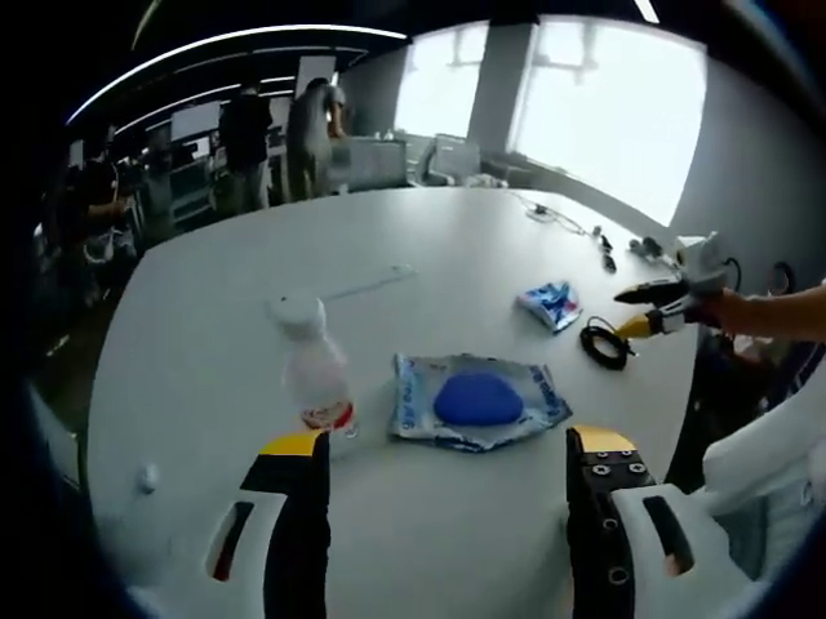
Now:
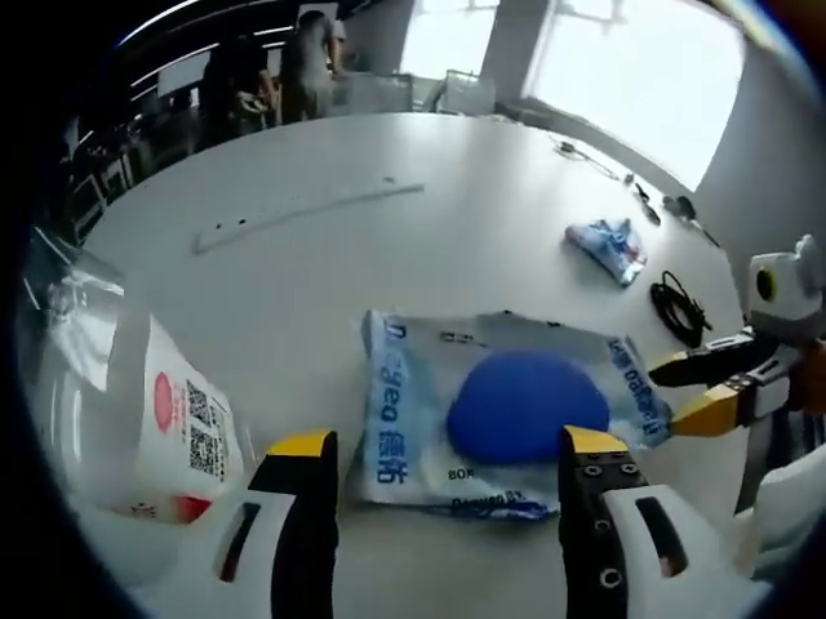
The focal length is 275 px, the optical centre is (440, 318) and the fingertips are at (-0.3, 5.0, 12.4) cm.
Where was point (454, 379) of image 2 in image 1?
[437, 386]
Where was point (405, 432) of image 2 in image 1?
[414, 407]
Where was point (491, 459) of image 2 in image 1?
[454, 422]
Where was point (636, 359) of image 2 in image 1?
[548, 376]
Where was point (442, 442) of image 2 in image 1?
[431, 413]
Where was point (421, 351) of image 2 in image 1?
[421, 373]
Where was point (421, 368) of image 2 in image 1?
[421, 380]
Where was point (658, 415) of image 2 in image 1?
[558, 406]
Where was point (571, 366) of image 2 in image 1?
[501, 381]
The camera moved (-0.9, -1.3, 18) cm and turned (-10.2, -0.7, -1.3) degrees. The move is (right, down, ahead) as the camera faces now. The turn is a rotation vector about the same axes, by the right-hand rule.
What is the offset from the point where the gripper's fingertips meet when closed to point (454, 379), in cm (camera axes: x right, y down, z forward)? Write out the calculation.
Match in image 1: (437, 386)
Lens distortion: small
With the camera's turn undone = (437, 386) rotated by (10.2, 0.7, 1.3) degrees = (439, 336)
Shift in y = 336 − 379 = -43 px
Pixels from centre = 336 − 318 = 18 px
Depth = (focal length × move down − pixels from centre × move ahead) ÷ shift = (275 × (-1.3) − 18 × 18) ÷ (-43) = (-357.5 − 324) ÷ (-43) = -681.5 ÷ (-43) = 15.8 cm
Right of the camera = (x − centre x) × depth ÷ focal length = (454 − 440) × 15.8 ÷ 275 = 0.8 cm
Down from the camera = (y − centre y) × depth ÷ focal length = (379 − 318) × 15.8 ÷ 275 = 3.5 cm
Offset = (right, down, depth) − fingertips = (0.8, 3.5, 15.8) − (-0.3, 5.0, 12.4) = (1.1, -1.5, 3.4) cm
Between the fingers? no
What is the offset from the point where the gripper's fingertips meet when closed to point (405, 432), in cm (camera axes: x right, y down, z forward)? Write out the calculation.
Match in image 1: (414, 407)
Lens distortion: small
With the camera's turn undone = (414, 407) rotated by (10.2, 0.7, 1.3) degrees = (417, 355)
Shift in y = 355 − 432 = -77 px
Pixels from centre = 355 − 318 = 37 px
Depth = (focal length × move down − pixels from centre × move ahead) ÷ shift = (275 × (-1.3) − 37 × 18) ÷ (-77) = (-357.5 − 666) ÷ (-77) = -1023.5 ÷ (-77) = 13.3 cm
Right of the camera ≈ -1.8 cm
Down from the camera ≈ 5.9 cm
Offset = (right, down, depth) − fingertips = (-1.8, 5.9, 13.3) − (-0.3, 5.0, 12.4) = (-1.5, 0.9, 0.9) cm
Between the fingers? maybe
